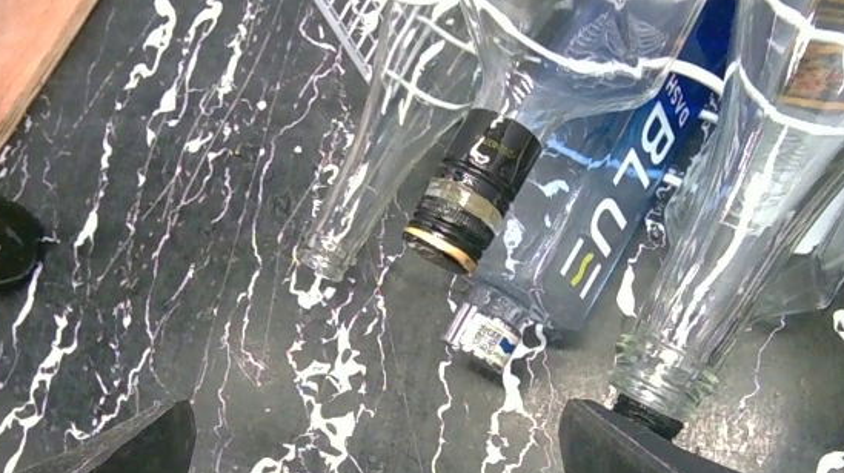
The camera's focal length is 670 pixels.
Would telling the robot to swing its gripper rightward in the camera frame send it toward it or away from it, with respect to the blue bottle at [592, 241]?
toward it
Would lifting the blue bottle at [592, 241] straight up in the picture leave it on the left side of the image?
no
